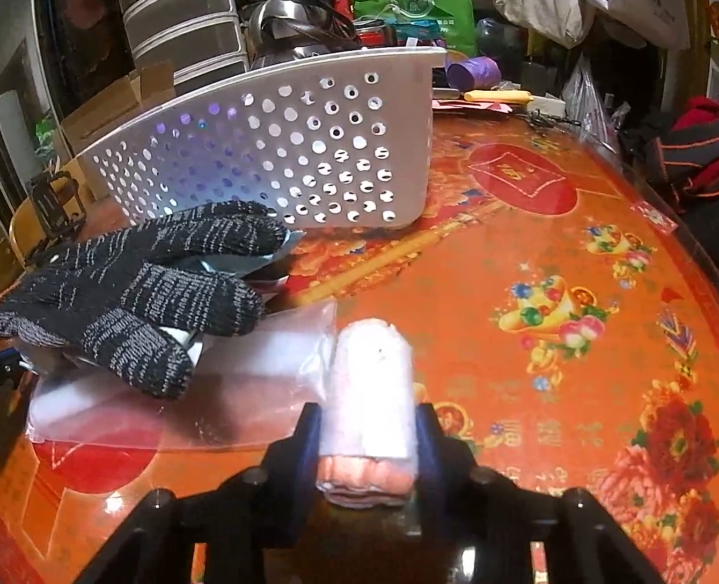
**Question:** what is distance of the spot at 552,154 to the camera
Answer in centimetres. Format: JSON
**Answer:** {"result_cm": 33.2}

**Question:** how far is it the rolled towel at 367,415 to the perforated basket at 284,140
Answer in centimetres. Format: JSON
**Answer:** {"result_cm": 15.5}

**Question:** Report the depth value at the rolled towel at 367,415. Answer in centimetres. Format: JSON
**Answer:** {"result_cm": 10.6}

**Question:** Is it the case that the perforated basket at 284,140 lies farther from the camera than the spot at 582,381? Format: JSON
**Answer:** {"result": true}

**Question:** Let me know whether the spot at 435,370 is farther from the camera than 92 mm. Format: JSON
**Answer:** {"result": true}

